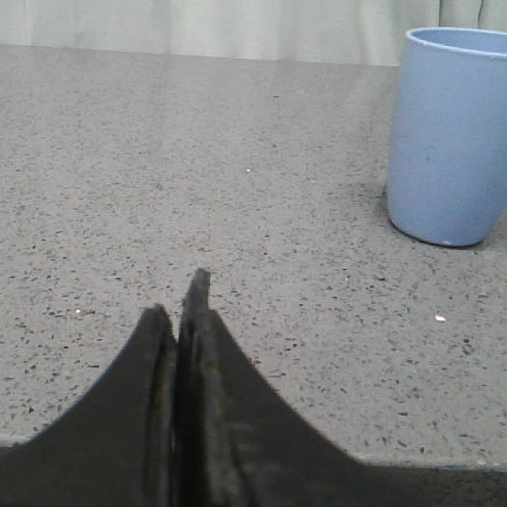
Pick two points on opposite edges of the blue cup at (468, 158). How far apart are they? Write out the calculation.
Physical size: about 12.1 cm
Endpoints: (456, 247), (486, 31)
Size in the image = sqrt((486 - 456)^2 + (247 - 31)^2) = 218 px
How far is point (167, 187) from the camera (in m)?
0.376
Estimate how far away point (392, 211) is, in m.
0.337
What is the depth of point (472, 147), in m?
0.285
